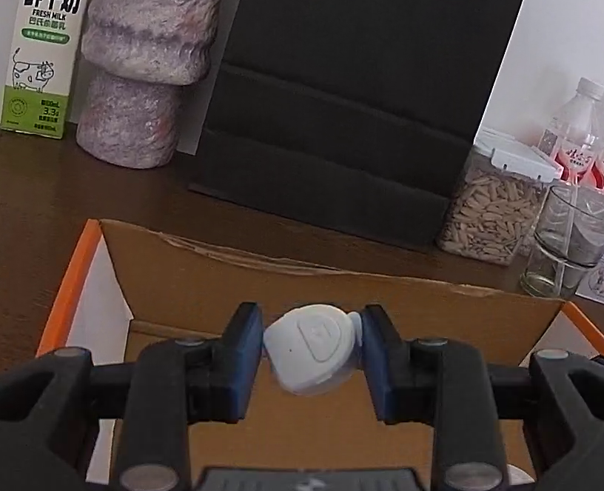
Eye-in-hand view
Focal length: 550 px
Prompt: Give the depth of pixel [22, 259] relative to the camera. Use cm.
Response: 35.1 centimetres

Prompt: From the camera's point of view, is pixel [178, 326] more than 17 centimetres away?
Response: Yes

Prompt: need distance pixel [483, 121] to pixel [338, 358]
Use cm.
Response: 55.9 centimetres

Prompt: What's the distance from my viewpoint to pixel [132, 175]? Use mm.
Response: 526 millimetres

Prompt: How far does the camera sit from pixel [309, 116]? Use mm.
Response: 508 millimetres

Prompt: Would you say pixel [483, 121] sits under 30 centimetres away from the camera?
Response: No

